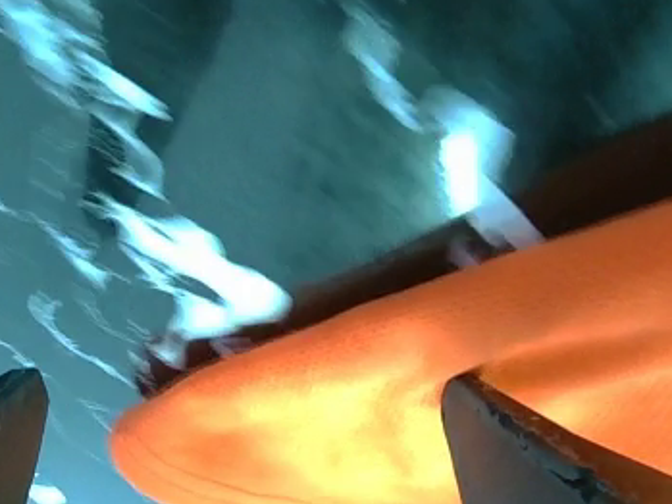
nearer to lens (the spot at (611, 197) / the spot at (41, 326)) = The spot at (611, 197).
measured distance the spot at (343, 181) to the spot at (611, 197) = 3.6 centimetres.
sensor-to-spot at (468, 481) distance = 13.5 centimetres.
